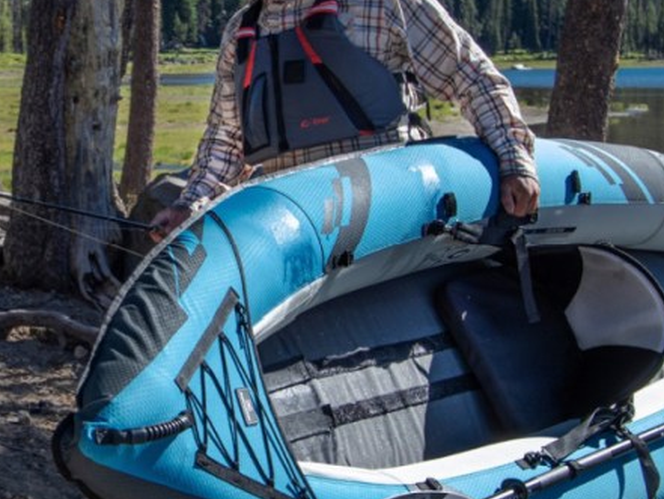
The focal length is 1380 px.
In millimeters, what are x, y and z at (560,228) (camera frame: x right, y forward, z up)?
(811, 4940, 74)

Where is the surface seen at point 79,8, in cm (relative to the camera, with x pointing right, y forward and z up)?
(-133, 721, 127)

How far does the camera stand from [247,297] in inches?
149

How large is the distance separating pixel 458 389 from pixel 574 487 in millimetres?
752

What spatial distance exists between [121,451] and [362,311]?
5.07 ft

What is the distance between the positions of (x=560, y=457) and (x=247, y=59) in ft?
5.27

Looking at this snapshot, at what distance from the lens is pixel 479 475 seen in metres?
3.93

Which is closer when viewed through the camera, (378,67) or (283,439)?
(283,439)

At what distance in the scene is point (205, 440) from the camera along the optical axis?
3423 millimetres

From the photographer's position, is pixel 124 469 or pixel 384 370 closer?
pixel 124 469

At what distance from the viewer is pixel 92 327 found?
6674 millimetres

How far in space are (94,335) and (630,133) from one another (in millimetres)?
31063

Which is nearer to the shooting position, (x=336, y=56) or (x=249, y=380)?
(x=249, y=380)

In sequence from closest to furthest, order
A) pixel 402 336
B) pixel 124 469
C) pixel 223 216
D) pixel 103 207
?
pixel 124 469 → pixel 223 216 → pixel 402 336 → pixel 103 207

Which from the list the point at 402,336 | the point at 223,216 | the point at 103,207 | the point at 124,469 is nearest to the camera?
the point at 124,469

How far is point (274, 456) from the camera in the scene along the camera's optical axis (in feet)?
11.6

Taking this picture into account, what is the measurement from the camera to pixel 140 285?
3.67 metres

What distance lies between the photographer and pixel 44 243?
24.3 feet

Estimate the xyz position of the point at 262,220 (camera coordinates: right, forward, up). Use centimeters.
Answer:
(-20, 393, 8)

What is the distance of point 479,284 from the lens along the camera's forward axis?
507 centimetres

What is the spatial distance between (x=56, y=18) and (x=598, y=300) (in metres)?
3.49

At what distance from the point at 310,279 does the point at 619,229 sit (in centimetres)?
161

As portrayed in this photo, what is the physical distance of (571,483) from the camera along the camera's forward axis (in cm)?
414
